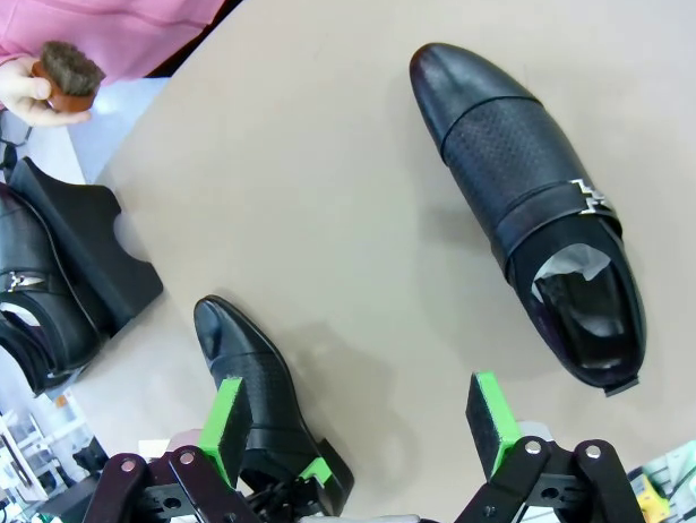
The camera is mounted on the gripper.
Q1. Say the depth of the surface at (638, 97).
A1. The depth is 238 millimetres.

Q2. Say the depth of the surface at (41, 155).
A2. The depth is 2043 millimetres.

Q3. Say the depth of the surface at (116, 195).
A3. The depth is 474 millimetres.

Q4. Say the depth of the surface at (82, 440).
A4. The depth is 2388 millimetres.

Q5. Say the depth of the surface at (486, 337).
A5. The depth is 330 millimetres.

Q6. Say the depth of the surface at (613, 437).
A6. The depth is 299 millimetres.

